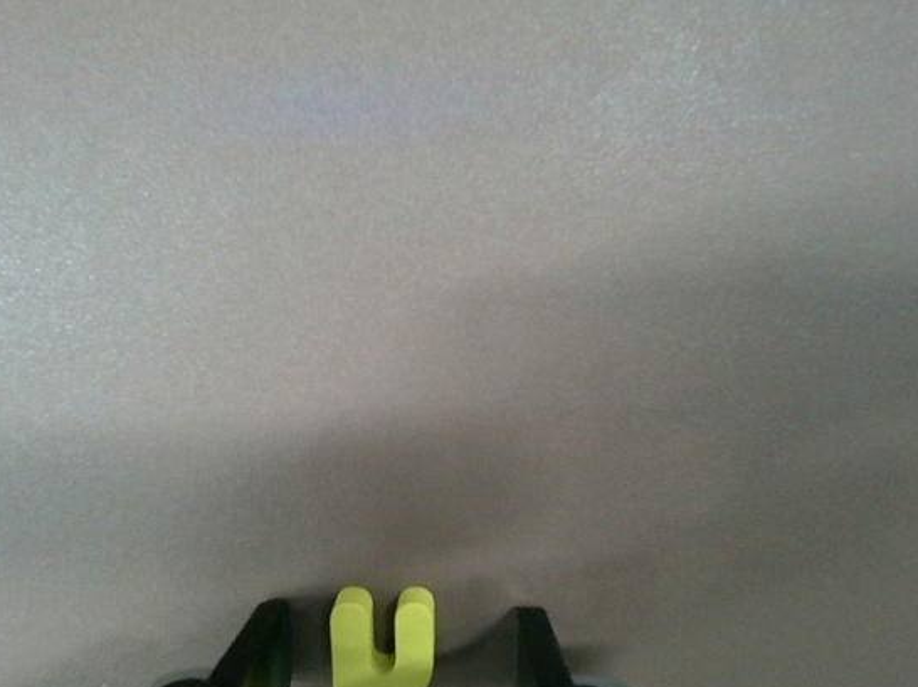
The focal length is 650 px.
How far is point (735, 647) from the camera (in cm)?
15.1
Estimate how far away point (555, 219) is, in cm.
13.3
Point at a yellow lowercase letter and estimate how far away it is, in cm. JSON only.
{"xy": [384, 660], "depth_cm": 14.9}
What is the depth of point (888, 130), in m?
0.13
